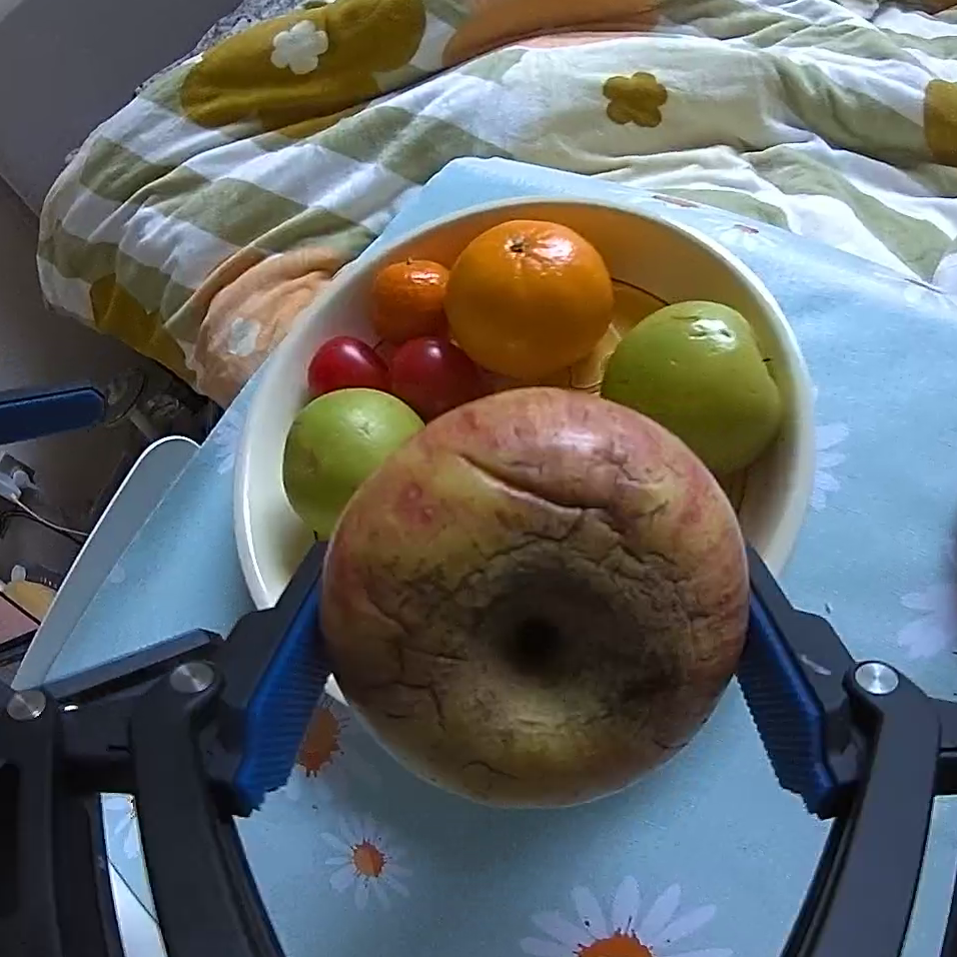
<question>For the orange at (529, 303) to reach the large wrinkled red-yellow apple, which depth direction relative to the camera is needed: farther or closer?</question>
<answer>closer</answer>
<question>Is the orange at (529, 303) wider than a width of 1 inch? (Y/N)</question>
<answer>Y.</answer>
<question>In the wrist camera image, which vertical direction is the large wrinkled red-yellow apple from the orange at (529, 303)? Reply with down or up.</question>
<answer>down</answer>
